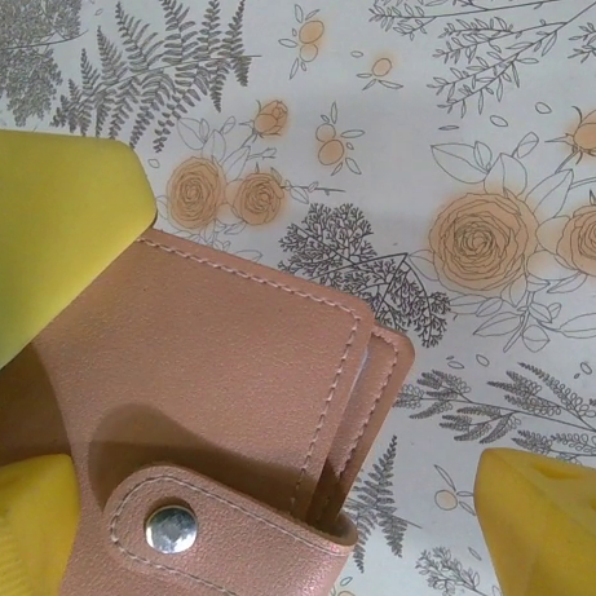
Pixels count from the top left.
If the gripper sweeps from the far right of the camera view to the far left, does it pass the orange rose at x=481, y=239 after or before passing its current position?
before
If a box is put right beside the metal snap stud on its left-hand side in the picture, is it horizontally closer to the orange rose at x=481, y=239 than the metal snap stud is?
no
To keep the metal snap stud in view, which half of the photo should you cover, the right or left?
right
